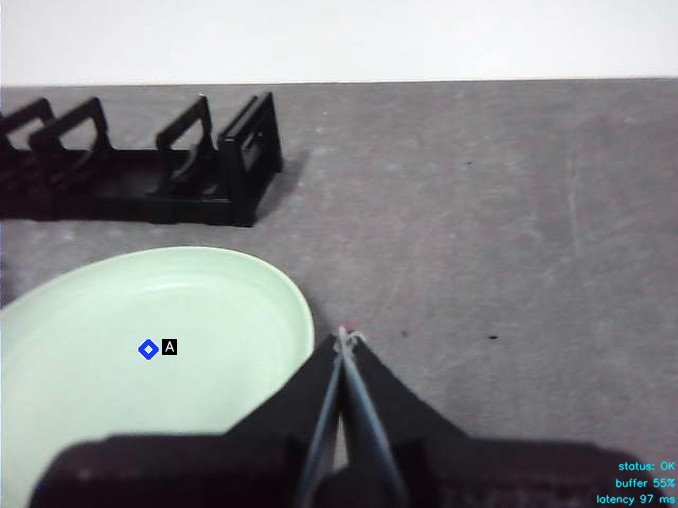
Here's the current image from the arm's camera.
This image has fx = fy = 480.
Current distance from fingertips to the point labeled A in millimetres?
around 204 mm
